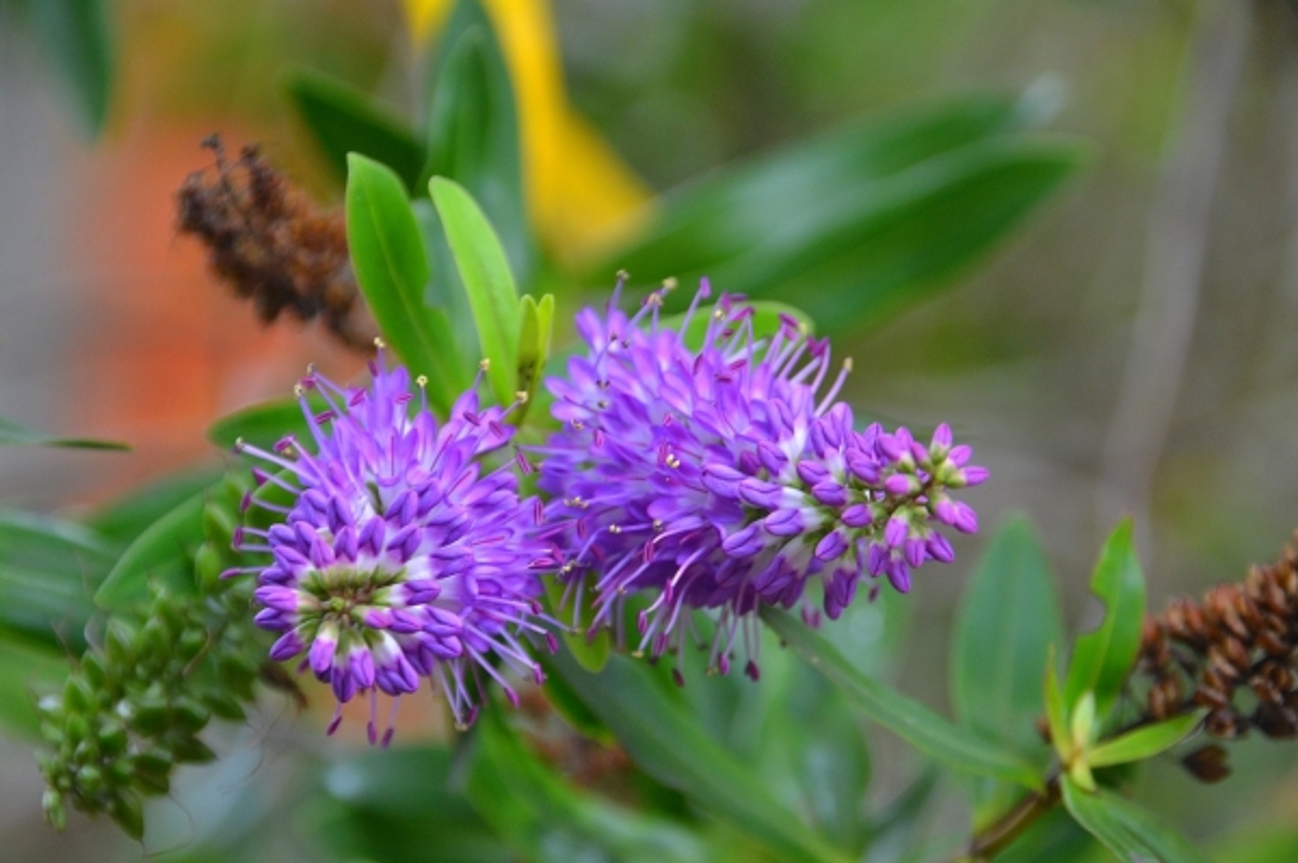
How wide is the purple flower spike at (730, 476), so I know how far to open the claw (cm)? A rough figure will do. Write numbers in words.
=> four centimetres
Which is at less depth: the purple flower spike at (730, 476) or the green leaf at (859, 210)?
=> the purple flower spike
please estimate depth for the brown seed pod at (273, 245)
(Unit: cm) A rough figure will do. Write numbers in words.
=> twenty-five centimetres
